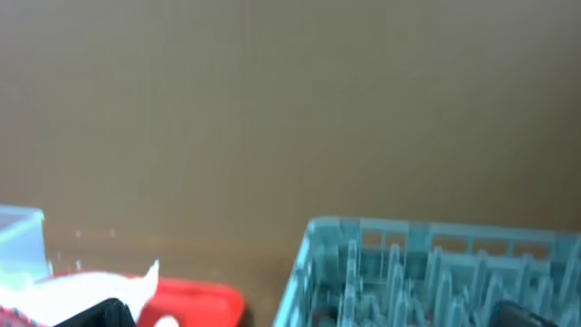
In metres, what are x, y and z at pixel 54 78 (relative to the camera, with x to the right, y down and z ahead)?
(-0.403, -0.145, 0.671)

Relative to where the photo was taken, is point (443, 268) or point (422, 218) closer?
point (443, 268)

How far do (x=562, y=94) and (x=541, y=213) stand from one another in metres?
0.179

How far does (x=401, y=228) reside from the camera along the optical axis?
0.510m

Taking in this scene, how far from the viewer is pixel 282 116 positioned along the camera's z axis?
0.602 meters

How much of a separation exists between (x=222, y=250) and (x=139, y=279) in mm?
141

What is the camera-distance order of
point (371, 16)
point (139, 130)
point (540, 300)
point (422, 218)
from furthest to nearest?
point (139, 130)
point (422, 218)
point (371, 16)
point (540, 300)

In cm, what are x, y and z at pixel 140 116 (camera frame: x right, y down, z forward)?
(-25.1, -7.9, 65.5)

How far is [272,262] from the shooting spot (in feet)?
2.010

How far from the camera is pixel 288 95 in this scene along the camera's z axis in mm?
591

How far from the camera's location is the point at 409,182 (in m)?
0.587

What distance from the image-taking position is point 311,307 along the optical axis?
18.48 inches

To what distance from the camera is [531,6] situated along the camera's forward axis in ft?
1.584

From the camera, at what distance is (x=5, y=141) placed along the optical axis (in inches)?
28.68

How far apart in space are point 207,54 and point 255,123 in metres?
0.128

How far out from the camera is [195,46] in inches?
23.69

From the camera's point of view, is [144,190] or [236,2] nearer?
[236,2]

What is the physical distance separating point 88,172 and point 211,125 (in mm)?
263

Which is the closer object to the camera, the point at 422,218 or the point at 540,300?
the point at 540,300

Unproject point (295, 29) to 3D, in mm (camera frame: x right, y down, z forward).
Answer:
(8, -195, 563)

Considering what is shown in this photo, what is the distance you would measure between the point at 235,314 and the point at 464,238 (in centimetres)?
31.6

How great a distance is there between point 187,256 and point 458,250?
42.2 cm

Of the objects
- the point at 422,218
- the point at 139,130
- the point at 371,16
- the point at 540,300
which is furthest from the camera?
the point at 139,130
